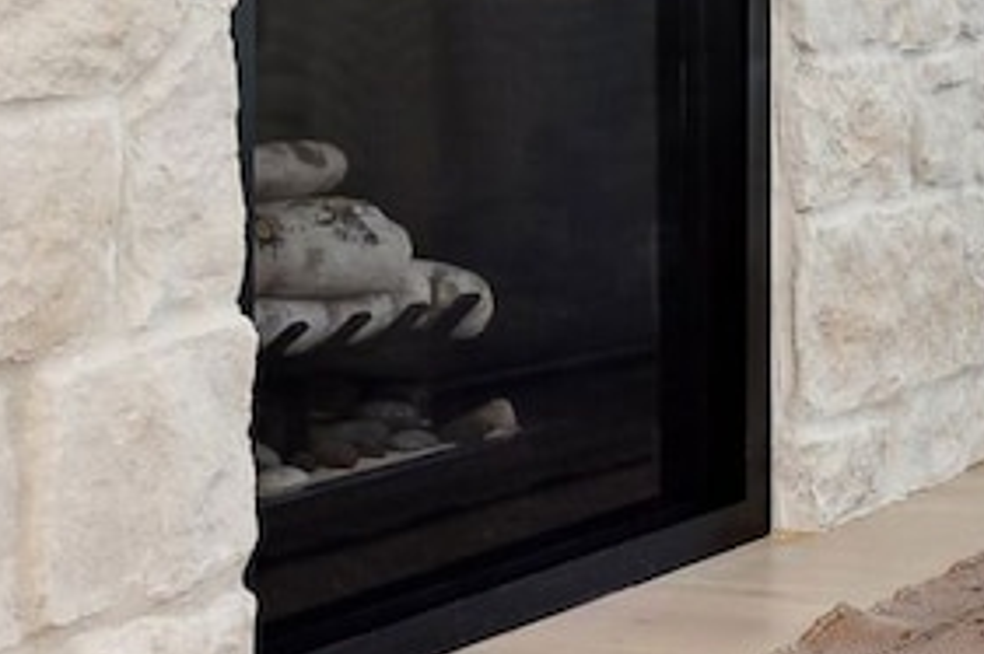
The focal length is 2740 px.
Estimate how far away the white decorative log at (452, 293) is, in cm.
268.9
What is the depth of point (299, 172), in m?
2.47
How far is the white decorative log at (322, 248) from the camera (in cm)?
250.2
